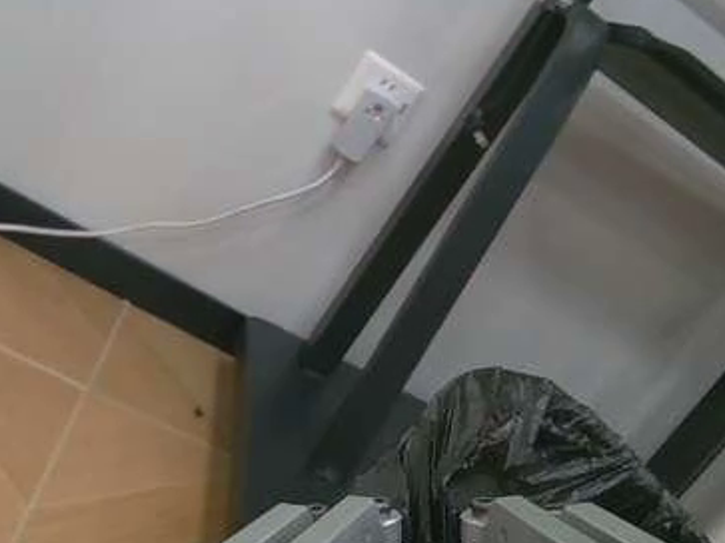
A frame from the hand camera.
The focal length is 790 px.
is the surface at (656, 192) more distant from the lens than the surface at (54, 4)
Yes.

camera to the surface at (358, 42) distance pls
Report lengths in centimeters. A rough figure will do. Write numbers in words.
Ninety-six centimetres.

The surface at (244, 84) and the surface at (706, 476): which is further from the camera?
The surface at (706, 476).

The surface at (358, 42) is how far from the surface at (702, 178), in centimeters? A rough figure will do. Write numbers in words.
Fifty centimetres.

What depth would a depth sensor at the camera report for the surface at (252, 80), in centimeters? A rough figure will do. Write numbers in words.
Ninety-seven centimetres.

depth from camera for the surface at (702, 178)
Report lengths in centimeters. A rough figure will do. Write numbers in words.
One hundred six centimetres.

